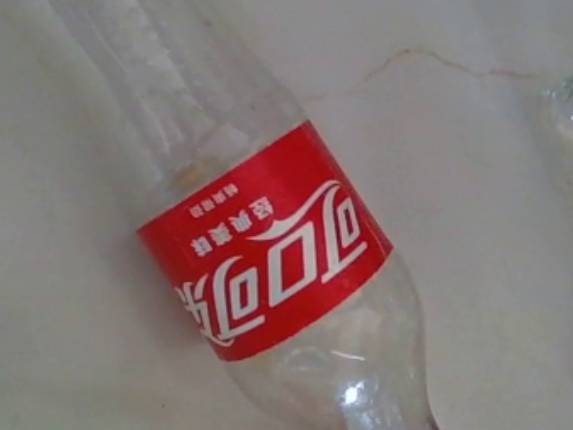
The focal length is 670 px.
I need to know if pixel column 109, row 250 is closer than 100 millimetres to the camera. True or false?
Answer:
false
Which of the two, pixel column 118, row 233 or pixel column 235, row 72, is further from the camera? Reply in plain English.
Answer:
Pixel column 118, row 233 lies farther out.
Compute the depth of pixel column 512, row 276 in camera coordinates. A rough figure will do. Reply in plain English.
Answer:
279 millimetres, roughly.
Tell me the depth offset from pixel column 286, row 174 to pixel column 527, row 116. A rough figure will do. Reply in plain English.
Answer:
123 millimetres farther.
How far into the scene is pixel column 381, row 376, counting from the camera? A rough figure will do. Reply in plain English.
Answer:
Its depth is about 190 millimetres.
